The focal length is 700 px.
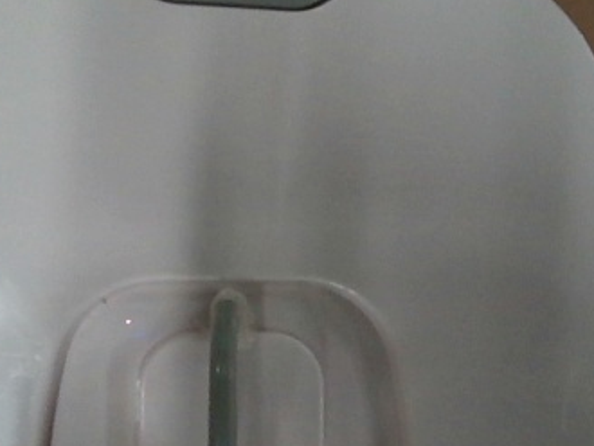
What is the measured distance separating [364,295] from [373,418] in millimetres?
35

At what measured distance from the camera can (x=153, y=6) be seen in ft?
0.641

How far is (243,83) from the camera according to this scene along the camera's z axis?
0.198m

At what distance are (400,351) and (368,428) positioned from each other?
2.4 cm

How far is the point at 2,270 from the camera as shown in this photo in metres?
0.184

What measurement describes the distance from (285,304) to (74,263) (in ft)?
0.195

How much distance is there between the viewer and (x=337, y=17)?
0.201 m

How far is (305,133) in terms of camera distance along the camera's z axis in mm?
199

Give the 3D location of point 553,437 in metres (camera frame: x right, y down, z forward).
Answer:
(0.071, 0.060, 0.193)

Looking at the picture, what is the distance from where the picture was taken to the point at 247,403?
0.190 m

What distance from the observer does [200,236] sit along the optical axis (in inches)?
7.67

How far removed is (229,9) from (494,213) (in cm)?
9.5

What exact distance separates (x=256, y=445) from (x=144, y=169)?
8.2cm

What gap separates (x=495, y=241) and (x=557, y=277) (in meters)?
0.020

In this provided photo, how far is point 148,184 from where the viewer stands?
0.635 feet

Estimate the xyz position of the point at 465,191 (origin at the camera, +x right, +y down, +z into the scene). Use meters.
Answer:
(0.048, -0.009, 0.203)

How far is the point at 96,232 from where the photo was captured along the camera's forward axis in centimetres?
19.1

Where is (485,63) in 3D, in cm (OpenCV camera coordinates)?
(5.4, -4.6, 20.6)
